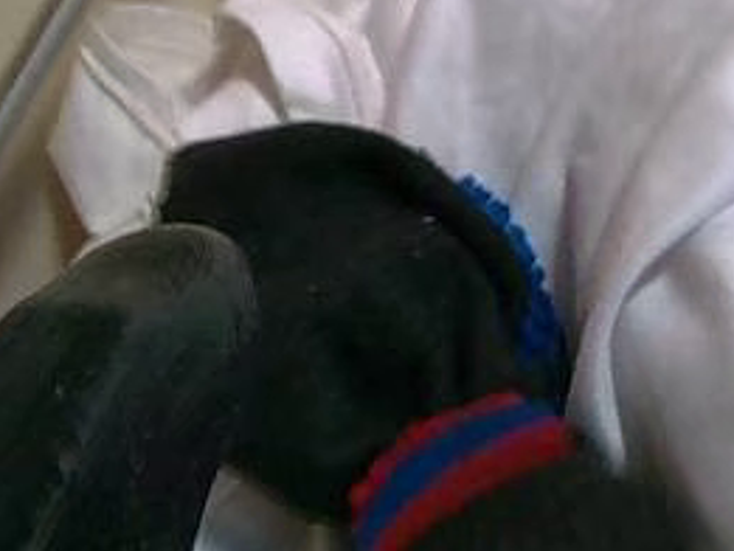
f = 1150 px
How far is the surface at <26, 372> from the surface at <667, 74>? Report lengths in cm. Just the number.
14.8
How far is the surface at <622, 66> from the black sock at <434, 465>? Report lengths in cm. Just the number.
8.2
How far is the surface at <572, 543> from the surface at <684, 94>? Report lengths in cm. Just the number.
7.8
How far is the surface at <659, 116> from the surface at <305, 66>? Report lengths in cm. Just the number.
9.8
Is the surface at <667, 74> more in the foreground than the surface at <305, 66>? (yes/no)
Yes.
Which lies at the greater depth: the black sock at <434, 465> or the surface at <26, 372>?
black sock at <434, 465>
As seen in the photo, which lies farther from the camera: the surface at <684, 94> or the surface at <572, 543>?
surface at <684, 94>
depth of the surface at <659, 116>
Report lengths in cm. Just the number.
19.3
